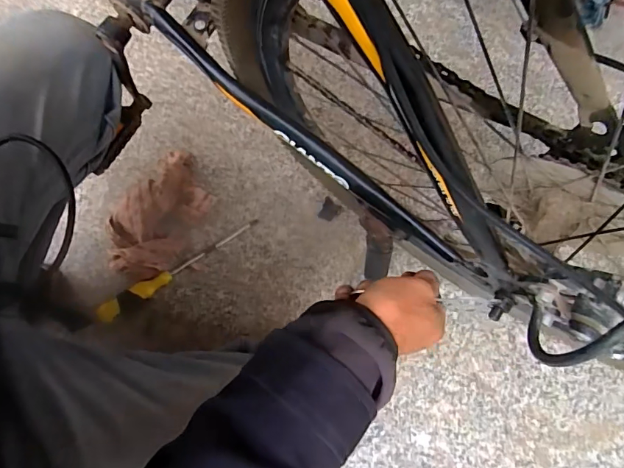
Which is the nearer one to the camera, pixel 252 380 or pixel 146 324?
pixel 252 380

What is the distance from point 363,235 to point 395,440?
285 millimetres

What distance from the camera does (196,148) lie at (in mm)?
709

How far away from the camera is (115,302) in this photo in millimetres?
616

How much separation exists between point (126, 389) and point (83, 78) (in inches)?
12.19

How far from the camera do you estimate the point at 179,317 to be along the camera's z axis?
62.8 centimetres

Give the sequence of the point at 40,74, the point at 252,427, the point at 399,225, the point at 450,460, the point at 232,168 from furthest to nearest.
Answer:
the point at 232,168 → the point at 450,460 → the point at 40,74 → the point at 399,225 → the point at 252,427

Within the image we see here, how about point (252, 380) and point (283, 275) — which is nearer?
point (252, 380)

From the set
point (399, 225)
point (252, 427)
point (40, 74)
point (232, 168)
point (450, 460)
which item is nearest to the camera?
point (252, 427)

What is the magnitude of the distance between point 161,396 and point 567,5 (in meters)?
0.444

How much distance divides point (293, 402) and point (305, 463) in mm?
35

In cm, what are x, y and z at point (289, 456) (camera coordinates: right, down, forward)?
(-1.3, 13.1, 26.4)

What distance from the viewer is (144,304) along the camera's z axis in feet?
2.053

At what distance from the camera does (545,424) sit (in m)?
0.590

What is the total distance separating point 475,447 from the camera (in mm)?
588

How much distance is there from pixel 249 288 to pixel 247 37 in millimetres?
373

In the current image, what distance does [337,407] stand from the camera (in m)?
0.281

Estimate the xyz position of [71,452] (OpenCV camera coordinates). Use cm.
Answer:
(-19.2, 17.4, 35.7)

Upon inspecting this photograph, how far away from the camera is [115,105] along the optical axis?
0.493 metres

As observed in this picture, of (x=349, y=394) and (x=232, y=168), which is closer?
(x=349, y=394)

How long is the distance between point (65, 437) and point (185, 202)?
365 millimetres

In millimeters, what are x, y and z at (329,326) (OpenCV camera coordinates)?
(11, 61, 297)

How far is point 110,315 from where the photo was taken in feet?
1.998
